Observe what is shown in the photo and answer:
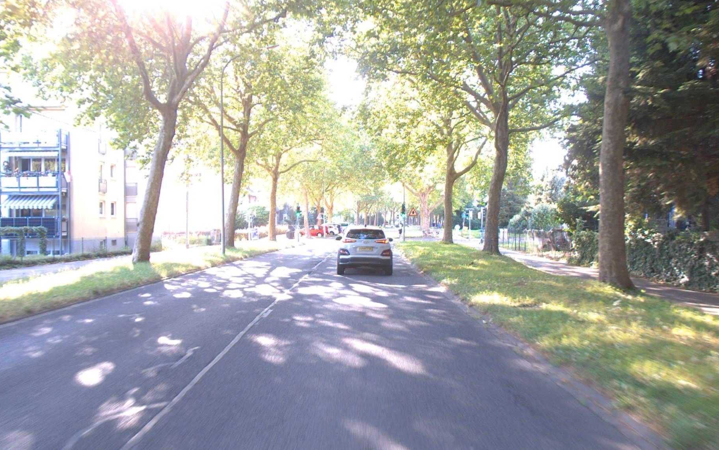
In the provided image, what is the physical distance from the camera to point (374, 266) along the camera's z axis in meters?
20.7

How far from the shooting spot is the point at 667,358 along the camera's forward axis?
6508mm

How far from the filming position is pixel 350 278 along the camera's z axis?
1907 cm

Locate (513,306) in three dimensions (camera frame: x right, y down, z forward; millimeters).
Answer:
(2727, 1372, 11257)

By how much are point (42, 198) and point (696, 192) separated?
38.4 metres

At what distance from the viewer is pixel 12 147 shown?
41208 millimetres

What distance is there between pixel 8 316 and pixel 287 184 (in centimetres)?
6565

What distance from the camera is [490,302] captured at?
1199 cm

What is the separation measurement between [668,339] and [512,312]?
3.22m

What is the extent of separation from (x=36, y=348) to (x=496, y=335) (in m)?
6.08

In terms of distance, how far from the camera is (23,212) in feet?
142

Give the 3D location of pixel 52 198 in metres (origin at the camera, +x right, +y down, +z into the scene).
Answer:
(-19.93, -1.62, 41.67)

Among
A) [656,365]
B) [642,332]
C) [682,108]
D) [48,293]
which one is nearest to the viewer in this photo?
[656,365]

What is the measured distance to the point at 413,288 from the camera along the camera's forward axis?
16.0 meters

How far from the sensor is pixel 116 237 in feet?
162

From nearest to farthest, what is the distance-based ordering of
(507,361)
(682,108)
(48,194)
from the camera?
1. (507,361)
2. (682,108)
3. (48,194)

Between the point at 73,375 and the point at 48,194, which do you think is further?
the point at 48,194

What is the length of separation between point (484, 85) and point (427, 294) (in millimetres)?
16346

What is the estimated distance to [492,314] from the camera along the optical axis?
10.8m

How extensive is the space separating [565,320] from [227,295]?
7.70 meters

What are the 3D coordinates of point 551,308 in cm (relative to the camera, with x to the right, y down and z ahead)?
(319, 132, 1054)

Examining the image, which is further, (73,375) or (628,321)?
(628,321)

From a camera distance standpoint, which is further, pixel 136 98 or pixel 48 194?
pixel 48 194
